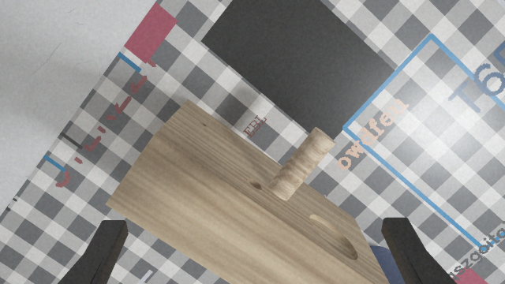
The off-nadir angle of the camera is 16°.
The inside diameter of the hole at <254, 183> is 1 centimeter.
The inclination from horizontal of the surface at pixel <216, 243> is 0°.
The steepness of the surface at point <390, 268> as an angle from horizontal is 84°.
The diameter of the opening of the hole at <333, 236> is 4 centimeters.
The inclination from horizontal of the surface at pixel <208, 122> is 90°.
